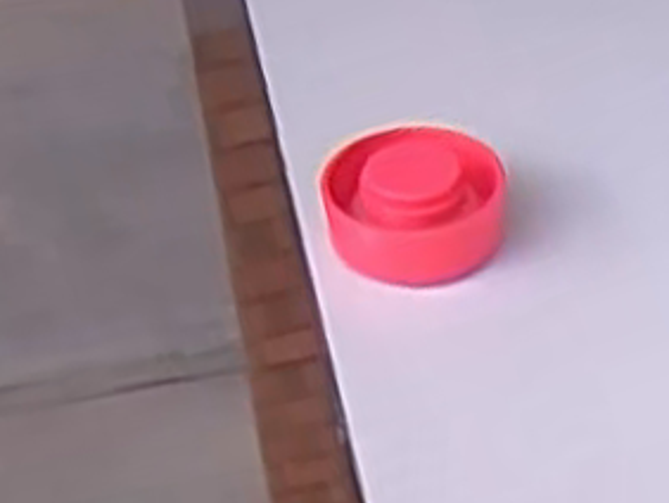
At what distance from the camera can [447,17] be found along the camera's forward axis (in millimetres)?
1148

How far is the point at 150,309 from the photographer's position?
1.43m

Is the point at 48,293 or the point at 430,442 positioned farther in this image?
the point at 48,293

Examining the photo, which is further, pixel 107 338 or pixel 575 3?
pixel 107 338

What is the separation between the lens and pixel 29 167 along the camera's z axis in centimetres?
165.8

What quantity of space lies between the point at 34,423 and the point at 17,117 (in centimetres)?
44.2

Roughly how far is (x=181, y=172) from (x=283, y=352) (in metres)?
0.73

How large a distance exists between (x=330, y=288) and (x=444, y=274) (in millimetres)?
45

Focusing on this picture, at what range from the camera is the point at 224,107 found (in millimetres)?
1975

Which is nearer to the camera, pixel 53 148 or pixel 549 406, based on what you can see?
pixel 549 406

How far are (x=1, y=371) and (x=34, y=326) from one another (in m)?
0.05

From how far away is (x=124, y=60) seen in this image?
1785 mm

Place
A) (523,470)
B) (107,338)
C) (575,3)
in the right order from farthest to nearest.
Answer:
(107,338) → (575,3) → (523,470)

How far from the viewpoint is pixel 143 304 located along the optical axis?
1.43 meters

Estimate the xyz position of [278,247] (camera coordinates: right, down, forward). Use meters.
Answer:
(-0.076, -0.005, 2.206)

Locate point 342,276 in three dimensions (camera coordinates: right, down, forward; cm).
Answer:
(0.3, 1.0, 61.8)

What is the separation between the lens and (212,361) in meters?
1.43

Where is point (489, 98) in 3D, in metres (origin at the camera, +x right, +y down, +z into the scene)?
(0.114, -0.112, 1.155)

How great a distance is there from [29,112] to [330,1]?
669mm

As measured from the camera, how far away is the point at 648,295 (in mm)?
597

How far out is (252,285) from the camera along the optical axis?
2.28 metres

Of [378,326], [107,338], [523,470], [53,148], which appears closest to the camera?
[523,470]

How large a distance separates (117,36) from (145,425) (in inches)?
22.58
